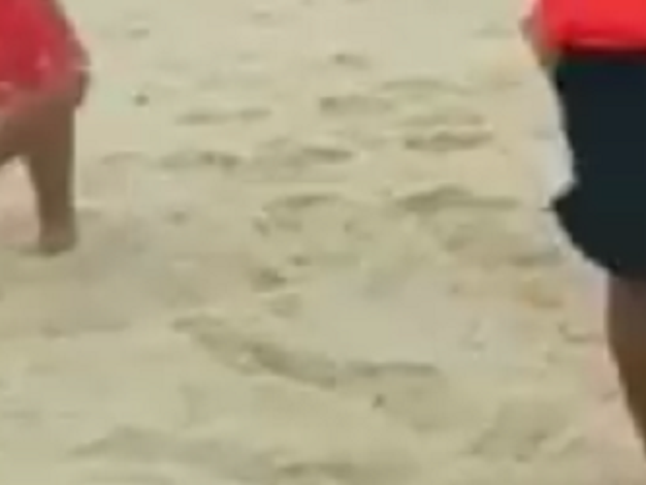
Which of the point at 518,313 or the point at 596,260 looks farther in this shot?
the point at 518,313

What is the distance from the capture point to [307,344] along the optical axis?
5888 millimetres

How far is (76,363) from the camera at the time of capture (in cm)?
576

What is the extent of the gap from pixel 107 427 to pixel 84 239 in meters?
1.28

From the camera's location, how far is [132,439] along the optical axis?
17.5 ft

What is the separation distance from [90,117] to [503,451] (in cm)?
272

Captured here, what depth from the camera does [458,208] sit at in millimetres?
6886

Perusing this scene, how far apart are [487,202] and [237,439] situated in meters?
1.74

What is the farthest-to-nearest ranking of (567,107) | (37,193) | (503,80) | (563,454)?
(503,80), (37,193), (563,454), (567,107)

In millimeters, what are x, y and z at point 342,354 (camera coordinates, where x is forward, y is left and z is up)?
(5839, -36, -205)

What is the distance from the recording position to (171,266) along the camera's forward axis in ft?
21.1

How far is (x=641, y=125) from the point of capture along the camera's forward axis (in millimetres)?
4277

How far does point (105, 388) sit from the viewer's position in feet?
18.4

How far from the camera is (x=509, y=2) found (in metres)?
9.38

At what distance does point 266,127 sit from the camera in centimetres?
763

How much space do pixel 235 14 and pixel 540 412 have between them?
149 inches

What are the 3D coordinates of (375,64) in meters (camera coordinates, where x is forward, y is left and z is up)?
(8.35, -0.14, 0.47)

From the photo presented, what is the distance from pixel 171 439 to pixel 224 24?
381 centimetres

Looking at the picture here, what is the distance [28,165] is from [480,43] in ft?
8.00

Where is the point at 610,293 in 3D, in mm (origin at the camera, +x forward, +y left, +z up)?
(4834, -438, -78)

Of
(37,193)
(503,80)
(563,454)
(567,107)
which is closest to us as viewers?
(567,107)

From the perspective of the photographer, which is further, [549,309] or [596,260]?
[549,309]

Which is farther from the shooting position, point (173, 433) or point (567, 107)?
point (173, 433)
